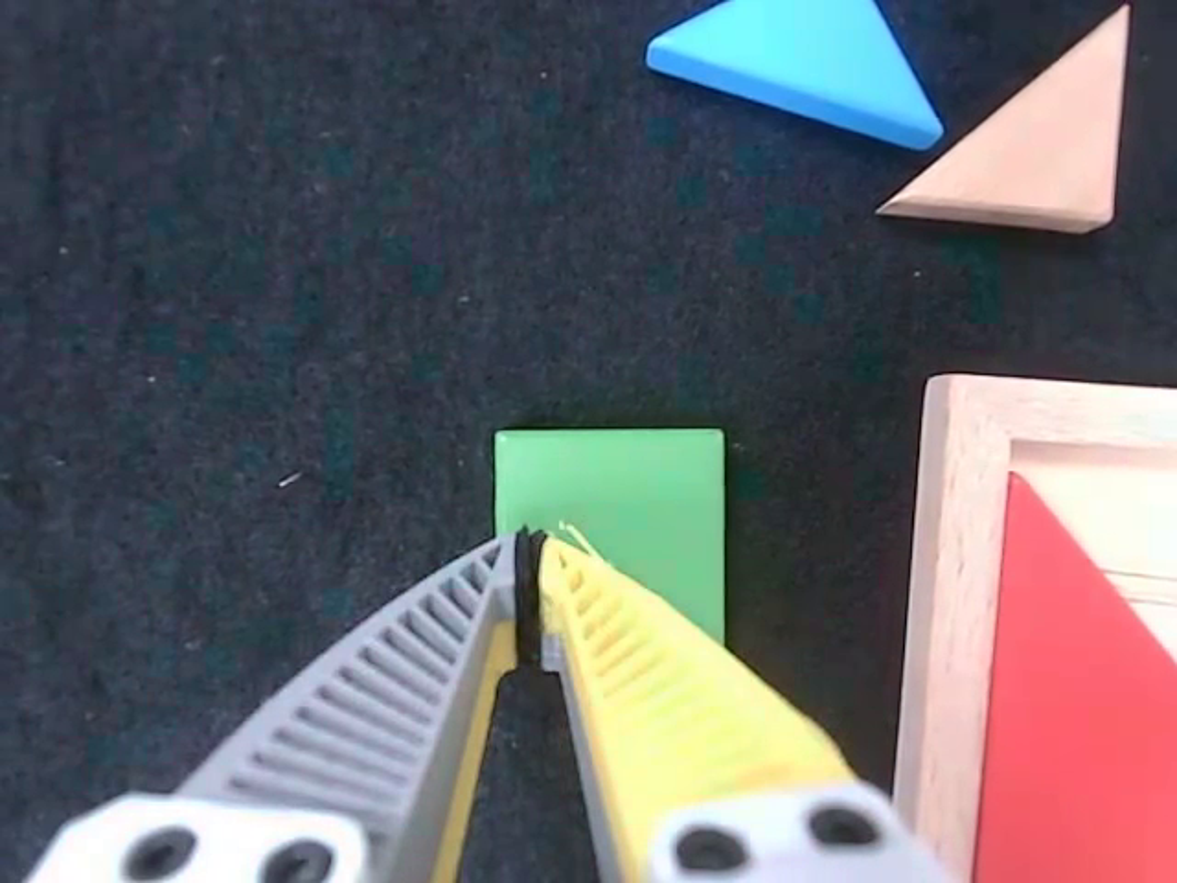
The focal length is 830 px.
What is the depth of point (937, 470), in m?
0.13
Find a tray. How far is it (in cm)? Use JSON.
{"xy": [948, 589], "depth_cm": 13.2}
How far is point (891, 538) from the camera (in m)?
0.14
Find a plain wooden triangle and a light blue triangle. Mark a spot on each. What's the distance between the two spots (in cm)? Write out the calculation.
Plain wooden triangle: pixel (1038, 157), depth ≈ 12.8 cm
Light blue triangle: pixel (800, 54), depth ≈ 12.7 cm
Gap across the image ≈ 3.9 cm
Depth gap = 12.8 - 12.7 = 0.1 cm
Straight-line distance = sqrt(gap across the image^2 + depth gap^2) = sqrt(3.9^2 + 0.1^2) = 3.9 cm
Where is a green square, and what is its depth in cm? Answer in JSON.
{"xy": [611, 517], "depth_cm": 12.7}
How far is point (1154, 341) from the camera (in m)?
0.14
